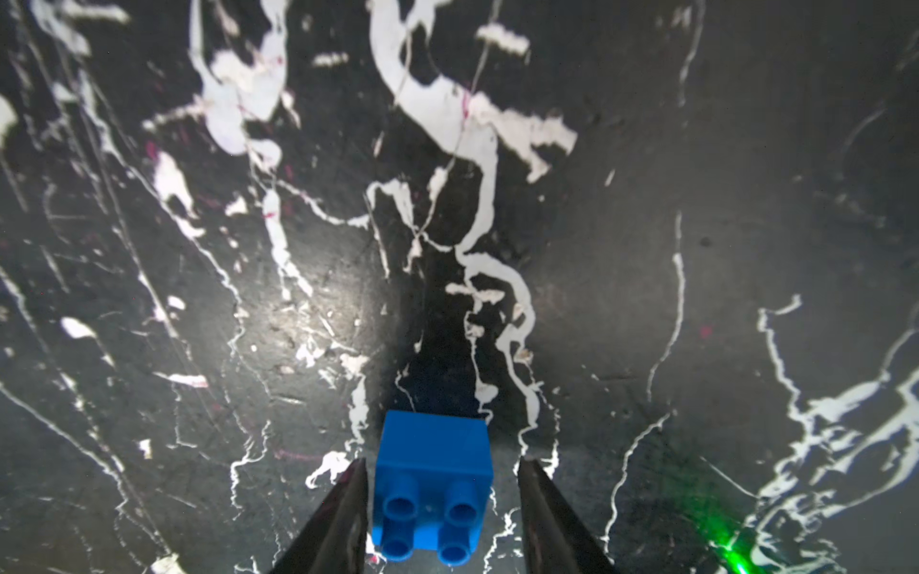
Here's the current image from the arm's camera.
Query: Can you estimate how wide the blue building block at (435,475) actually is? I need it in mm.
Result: 30
